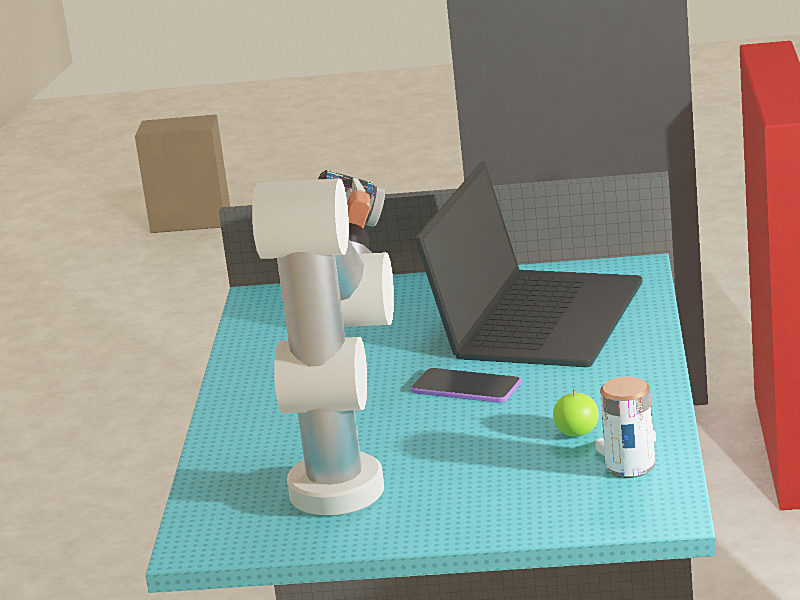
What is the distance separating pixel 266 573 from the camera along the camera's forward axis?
2.81m

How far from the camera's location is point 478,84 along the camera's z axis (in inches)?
190.52

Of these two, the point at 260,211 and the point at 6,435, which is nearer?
the point at 260,211

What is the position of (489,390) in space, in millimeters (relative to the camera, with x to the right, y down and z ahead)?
(130, 132, 3181)

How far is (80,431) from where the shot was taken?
5.36 m

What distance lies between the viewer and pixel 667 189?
11.843ft

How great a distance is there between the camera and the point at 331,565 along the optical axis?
9.190 feet

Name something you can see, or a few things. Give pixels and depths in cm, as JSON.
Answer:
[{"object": "phone", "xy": [466, 385], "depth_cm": 320.4}]

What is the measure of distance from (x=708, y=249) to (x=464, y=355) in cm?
278.6

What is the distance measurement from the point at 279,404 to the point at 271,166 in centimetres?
412.2

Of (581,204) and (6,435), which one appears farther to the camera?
(6,435)

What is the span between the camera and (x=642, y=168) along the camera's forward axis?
16.081 ft

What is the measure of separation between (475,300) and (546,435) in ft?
1.29

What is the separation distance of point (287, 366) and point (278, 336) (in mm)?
604

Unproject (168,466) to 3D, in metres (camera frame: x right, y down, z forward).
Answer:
(-0.543, 0.391, 5.138)

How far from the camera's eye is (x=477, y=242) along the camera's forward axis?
342.9 cm

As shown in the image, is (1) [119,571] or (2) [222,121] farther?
(2) [222,121]

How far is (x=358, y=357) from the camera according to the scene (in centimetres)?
286.9
